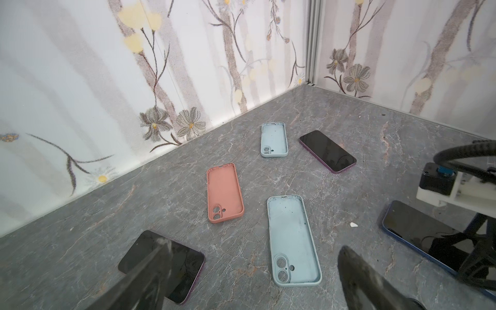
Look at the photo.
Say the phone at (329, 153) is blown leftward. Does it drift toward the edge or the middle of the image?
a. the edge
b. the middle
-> b
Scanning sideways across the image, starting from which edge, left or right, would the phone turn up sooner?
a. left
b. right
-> b
